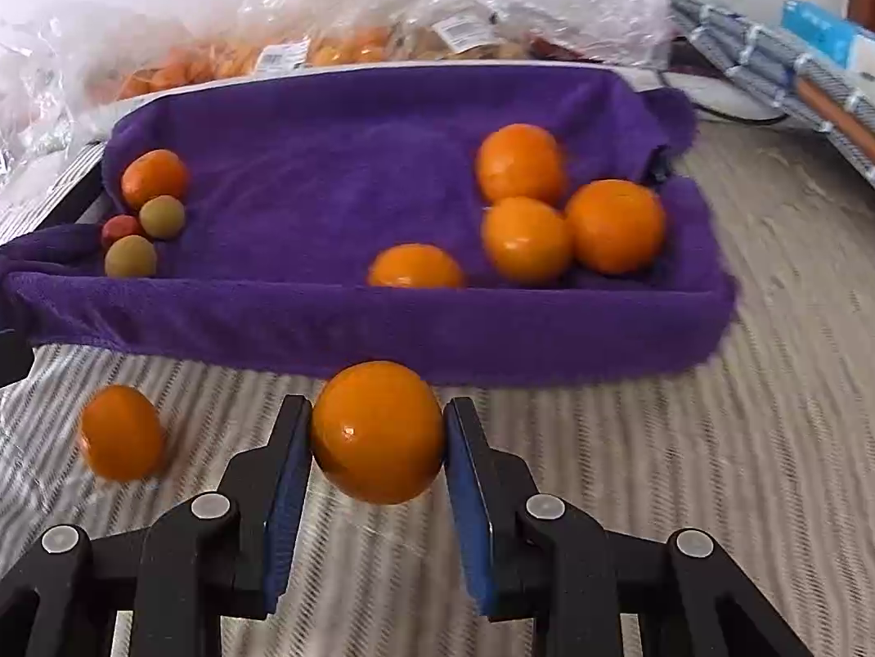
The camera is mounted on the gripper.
Question: How wide is the small orange near <379, 436>, so I know how far to open the claw? A rough figure will do.
Answer: About 29 mm.

Question: Which object, the purple towel or the small orange near <379, 436>, has more distance to the camera?
Answer: The more distant is the purple towel.

